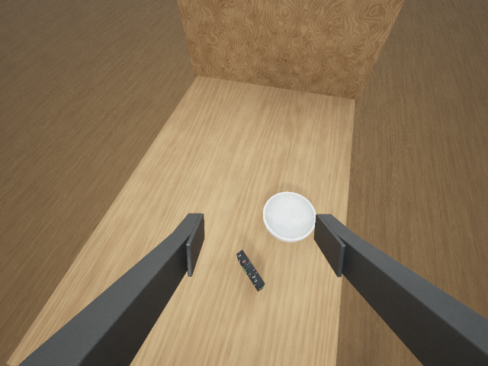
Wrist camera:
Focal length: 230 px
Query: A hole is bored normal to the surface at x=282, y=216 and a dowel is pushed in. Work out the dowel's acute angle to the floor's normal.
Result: 0 degrees
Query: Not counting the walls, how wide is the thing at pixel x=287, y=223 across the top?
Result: 4.0 inches
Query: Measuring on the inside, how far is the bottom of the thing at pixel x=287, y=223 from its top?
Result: 1.5 inches
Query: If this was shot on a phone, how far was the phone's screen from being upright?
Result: 58 degrees
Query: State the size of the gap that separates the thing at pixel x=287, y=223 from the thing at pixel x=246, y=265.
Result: 2.7 inches
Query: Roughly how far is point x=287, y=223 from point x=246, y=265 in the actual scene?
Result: 5.6 inches
